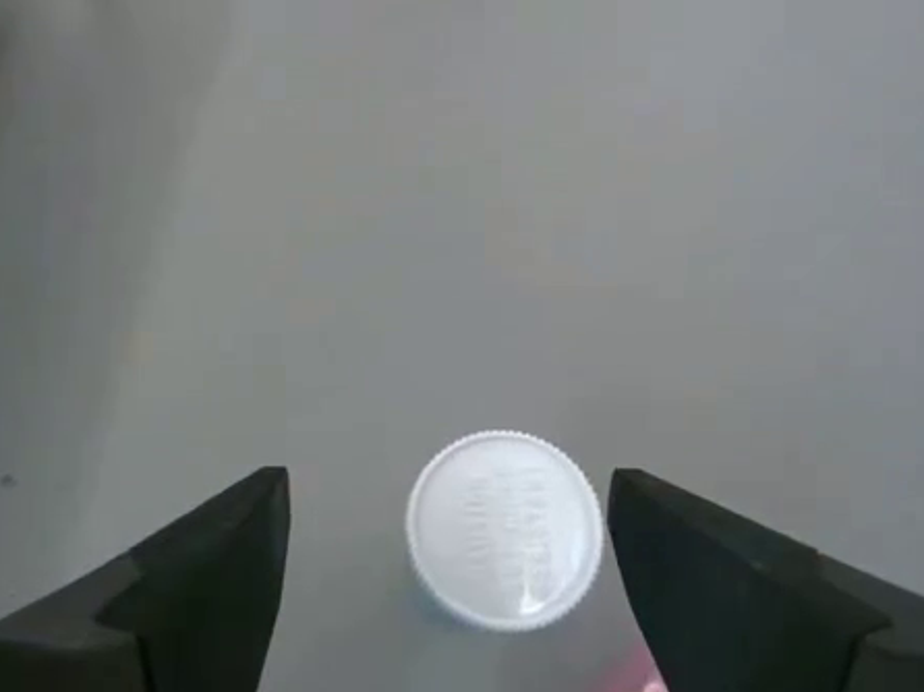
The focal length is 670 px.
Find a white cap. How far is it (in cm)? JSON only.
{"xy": [502, 525], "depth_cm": 9.1}
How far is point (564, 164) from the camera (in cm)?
18.7
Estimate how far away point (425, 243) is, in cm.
17.7
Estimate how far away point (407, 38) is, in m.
0.204
